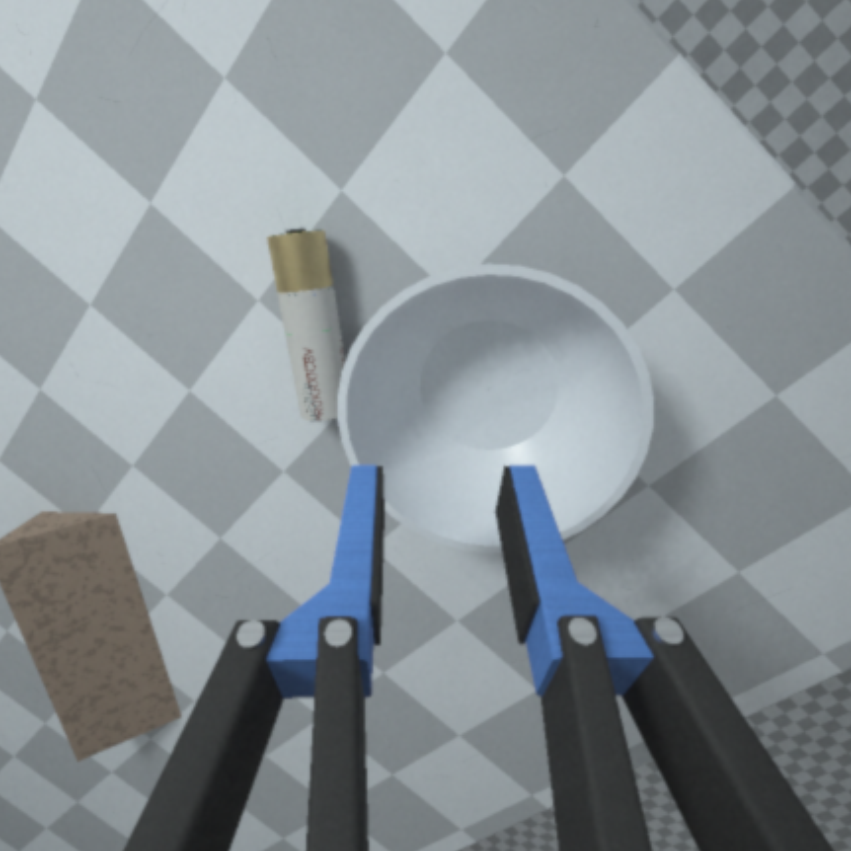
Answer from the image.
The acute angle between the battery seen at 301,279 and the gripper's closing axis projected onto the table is 84 degrees.
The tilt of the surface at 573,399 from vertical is 50 degrees.
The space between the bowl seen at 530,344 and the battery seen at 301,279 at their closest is 1.2 centimetres.
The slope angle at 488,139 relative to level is 0 degrees.
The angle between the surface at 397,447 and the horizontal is 57 degrees.
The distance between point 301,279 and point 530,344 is 8.7 centimetres.
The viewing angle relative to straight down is 25 degrees.
